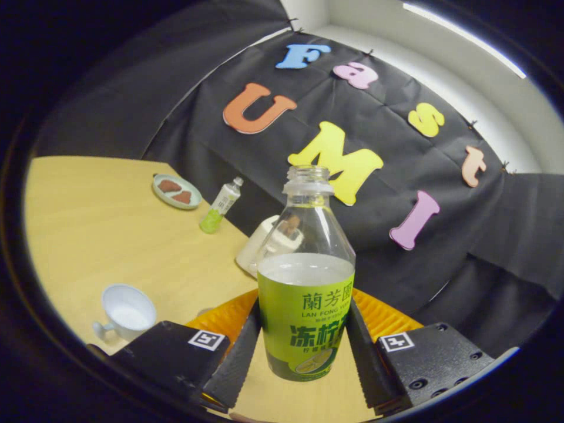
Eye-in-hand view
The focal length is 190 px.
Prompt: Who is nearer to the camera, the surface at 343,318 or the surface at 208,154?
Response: surface at 343,318

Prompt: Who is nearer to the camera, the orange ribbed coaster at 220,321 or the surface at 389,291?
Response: orange ribbed coaster at 220,321

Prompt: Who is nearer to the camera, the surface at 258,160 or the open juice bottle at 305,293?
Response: open juice bottle at 305,293

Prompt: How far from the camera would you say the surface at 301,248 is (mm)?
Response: 98

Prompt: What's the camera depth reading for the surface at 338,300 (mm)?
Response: 89

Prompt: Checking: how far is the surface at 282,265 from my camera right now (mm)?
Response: 96

